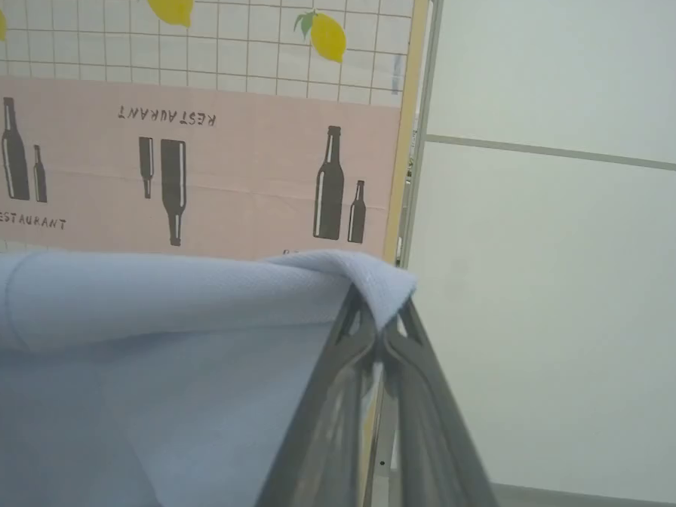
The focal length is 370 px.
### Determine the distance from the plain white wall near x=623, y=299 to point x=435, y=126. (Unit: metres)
0.554 metres

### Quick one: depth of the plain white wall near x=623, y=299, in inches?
29.8 inches

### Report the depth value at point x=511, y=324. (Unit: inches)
31.6 inches

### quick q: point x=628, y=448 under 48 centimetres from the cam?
nope

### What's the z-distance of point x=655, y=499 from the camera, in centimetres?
85.6 centimetres

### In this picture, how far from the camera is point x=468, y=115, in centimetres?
70.0 centimetres

